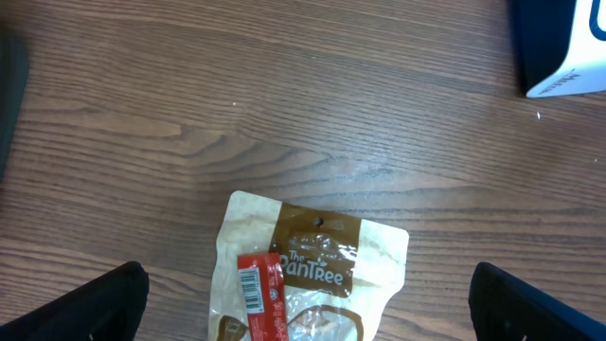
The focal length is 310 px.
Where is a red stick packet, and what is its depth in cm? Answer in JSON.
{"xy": [259, 269], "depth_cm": 23.1}
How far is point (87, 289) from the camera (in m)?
0.075
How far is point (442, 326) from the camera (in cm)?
26.4
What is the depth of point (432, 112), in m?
0.274
